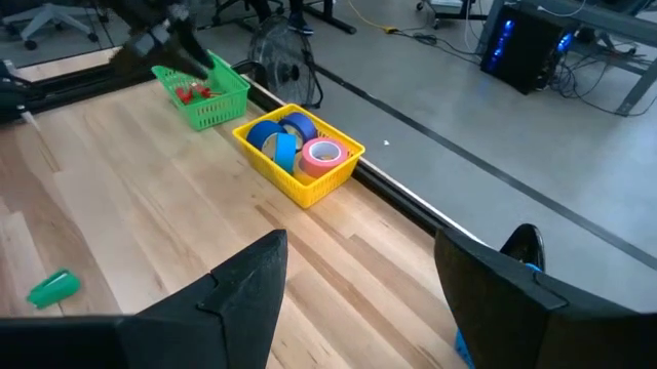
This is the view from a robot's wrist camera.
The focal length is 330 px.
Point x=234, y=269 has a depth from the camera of 0.08 m.
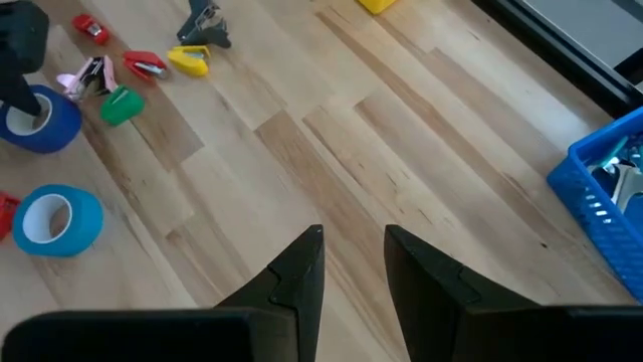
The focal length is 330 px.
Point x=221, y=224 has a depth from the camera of 0.29 m.
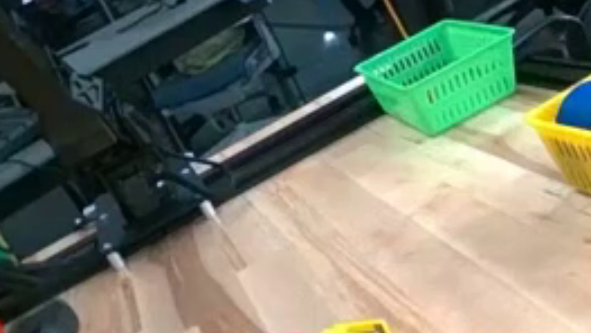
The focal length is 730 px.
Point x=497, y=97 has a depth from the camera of 0.67 m.
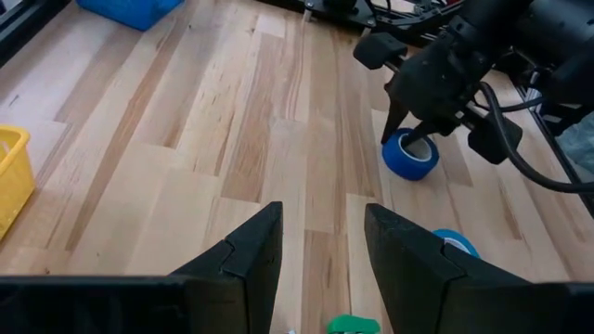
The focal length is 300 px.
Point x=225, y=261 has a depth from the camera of 0.07 m.
